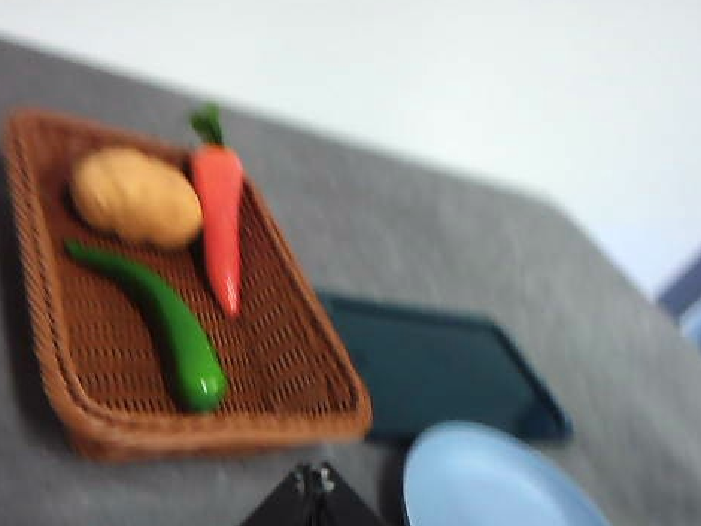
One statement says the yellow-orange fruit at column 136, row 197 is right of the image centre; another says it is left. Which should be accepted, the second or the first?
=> the second
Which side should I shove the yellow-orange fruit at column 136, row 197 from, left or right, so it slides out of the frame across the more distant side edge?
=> left
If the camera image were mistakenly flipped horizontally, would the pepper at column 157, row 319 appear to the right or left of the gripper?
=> right
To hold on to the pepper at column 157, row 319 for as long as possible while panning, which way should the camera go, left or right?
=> left
